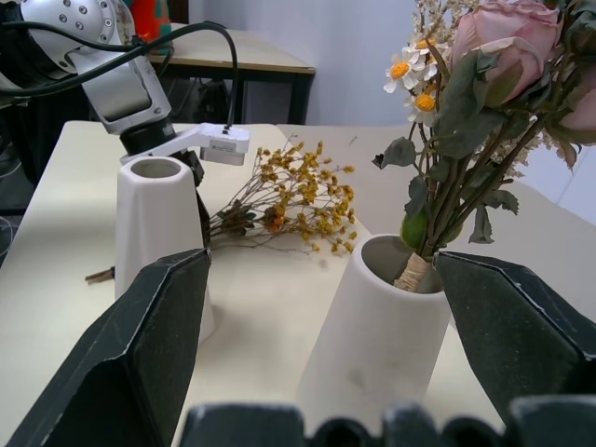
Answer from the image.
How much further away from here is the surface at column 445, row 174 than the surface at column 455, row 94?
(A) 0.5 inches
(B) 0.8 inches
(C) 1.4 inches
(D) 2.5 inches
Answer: C
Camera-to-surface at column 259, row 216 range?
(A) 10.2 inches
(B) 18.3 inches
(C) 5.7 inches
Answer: B
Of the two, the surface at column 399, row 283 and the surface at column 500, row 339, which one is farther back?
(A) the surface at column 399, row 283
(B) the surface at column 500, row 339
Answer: A
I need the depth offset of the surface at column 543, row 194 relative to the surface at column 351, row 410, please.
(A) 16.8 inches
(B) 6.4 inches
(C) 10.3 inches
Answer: A
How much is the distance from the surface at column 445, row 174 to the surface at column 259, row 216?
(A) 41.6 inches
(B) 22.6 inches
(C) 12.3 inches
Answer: C
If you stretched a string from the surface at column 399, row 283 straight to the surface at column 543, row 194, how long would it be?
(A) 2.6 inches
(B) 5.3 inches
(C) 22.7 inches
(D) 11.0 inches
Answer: C
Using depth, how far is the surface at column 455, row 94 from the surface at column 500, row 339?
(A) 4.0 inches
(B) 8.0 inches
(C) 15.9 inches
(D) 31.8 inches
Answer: A
